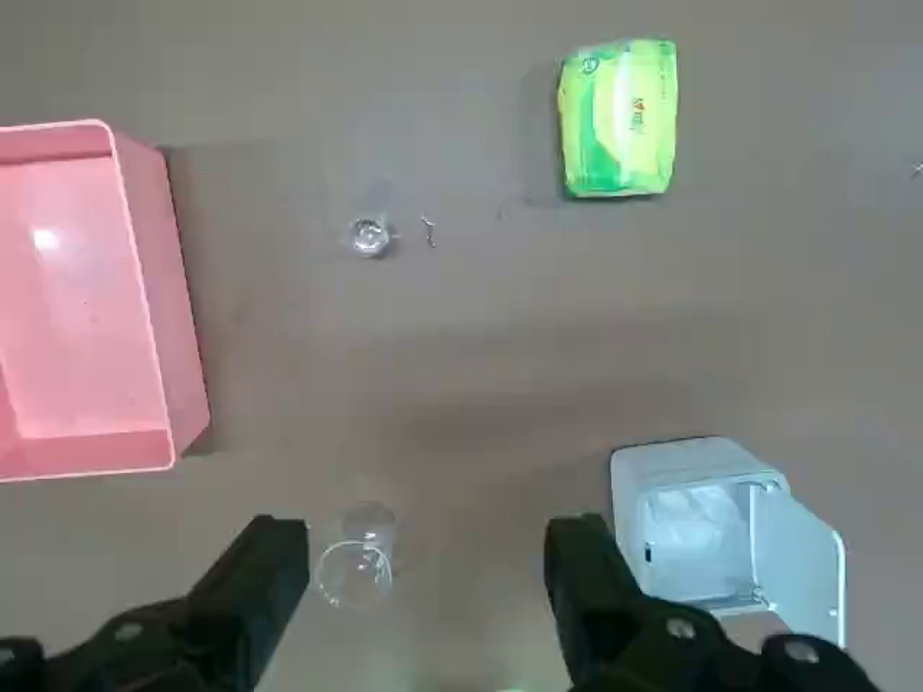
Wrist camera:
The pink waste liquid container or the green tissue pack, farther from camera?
The pink waste liquid container.

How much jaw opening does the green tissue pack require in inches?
~4.3 inches.

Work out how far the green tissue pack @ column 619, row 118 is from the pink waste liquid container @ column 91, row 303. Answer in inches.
~22.7 inches.

